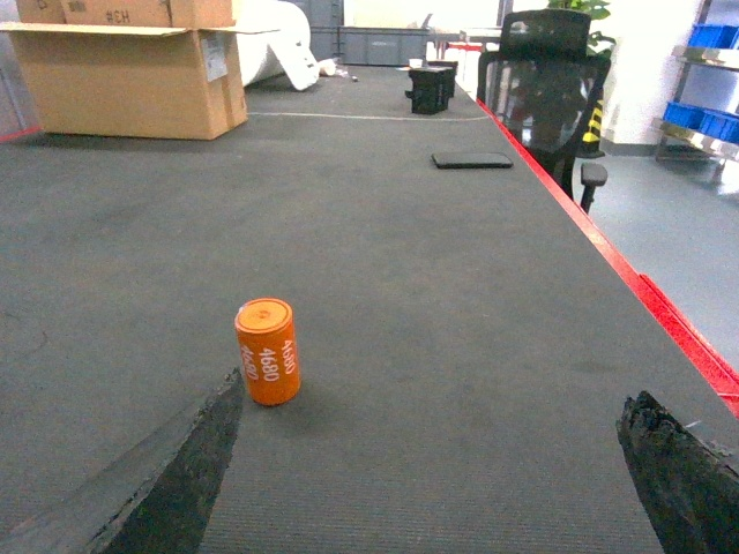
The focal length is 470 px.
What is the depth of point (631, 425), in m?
0.096
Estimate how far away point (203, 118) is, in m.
1.118
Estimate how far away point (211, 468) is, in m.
0.086
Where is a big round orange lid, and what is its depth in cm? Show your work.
Location: (260, 316)
Edges: (237, 315), (291, 315)
Apparent span = 291 − 237 = 54 px
Actual span ≈ 4.3 cm
Depth = focal length × actual span ÷ apparent span = 470 × 4.3 ÷ 54 = 37.4 cm
